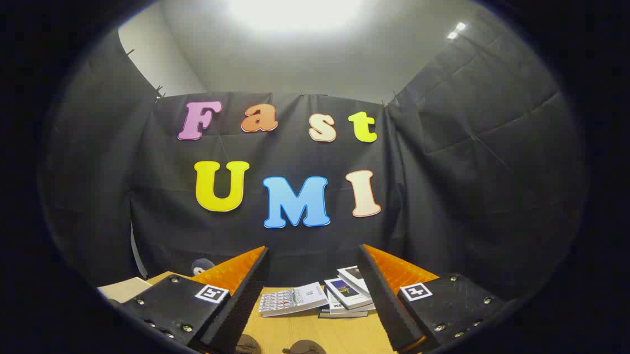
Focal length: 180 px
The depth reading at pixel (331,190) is 101.2 centimetres.
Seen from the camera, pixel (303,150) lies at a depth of 105.9 centimetres.
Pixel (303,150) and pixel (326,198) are 34.7 centimetres apart.
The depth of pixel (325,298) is 45.3 centimetres.
